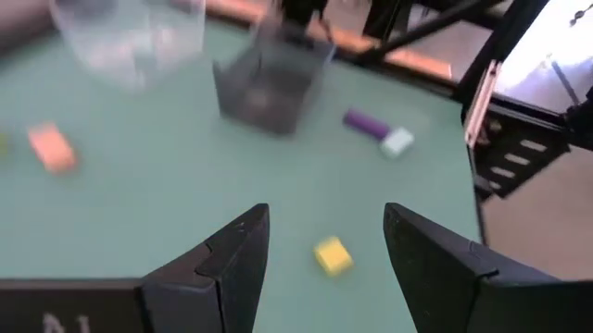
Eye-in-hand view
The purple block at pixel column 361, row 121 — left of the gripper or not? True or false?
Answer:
false
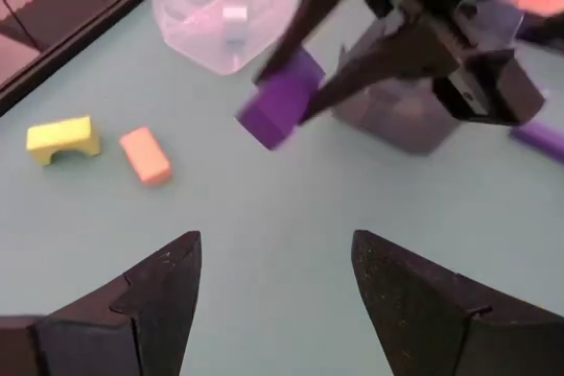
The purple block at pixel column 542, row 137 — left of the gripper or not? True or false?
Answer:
false
